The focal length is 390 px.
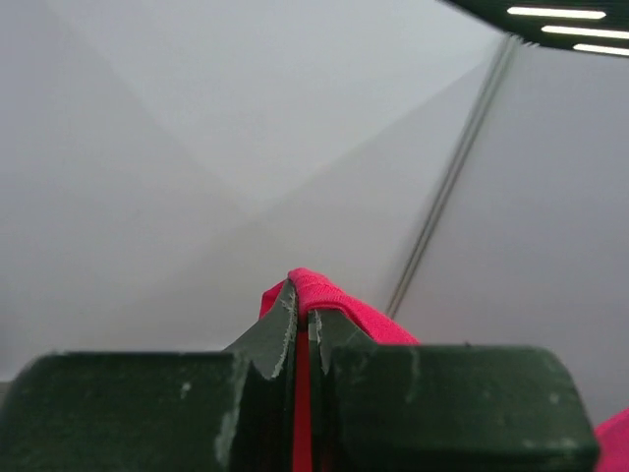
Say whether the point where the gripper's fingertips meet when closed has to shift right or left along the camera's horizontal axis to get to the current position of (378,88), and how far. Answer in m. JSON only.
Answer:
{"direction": "right", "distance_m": 0.145}

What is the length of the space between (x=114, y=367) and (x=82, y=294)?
0.87 m

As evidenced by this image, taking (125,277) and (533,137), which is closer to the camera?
(125,277)

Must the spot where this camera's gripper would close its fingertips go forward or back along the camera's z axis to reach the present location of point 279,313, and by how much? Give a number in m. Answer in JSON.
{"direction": "back", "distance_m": 0.045}

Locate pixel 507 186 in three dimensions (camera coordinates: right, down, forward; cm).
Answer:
(48.6, -13.1, 97.0)

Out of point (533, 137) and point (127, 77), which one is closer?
point (127, 77)

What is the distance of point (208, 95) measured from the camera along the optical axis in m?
0.70

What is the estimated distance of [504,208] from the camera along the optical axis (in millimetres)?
973

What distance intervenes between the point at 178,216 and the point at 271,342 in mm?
758

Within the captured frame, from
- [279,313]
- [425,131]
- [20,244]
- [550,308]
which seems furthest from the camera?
[425,131]

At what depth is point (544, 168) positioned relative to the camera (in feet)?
2.94

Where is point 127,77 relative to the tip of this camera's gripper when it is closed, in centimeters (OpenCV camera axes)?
(-30.3, -28.0, 47.4)

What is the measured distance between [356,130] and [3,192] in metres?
0.68

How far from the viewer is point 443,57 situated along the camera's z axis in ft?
2.96

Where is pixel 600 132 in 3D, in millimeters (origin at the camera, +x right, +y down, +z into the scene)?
(604, -224, 807)

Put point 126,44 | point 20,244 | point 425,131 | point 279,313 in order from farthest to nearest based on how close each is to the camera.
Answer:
point 425,131
point 20,244
point 126,44
point 279,313

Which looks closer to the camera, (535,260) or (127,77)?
(127,77)

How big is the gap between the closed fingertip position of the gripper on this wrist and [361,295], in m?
1.08

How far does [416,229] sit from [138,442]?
3.904 feet

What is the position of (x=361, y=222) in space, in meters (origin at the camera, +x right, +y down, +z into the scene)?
(0.124, -0.042, 1.050)

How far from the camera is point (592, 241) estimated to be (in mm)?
812

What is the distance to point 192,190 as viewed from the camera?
0.77 metres

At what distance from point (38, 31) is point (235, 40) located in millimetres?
288

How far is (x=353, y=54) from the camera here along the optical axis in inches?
31.03

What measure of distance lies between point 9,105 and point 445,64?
86.9 centimetres

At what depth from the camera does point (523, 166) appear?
3.072ft

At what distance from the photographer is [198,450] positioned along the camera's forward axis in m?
0.03
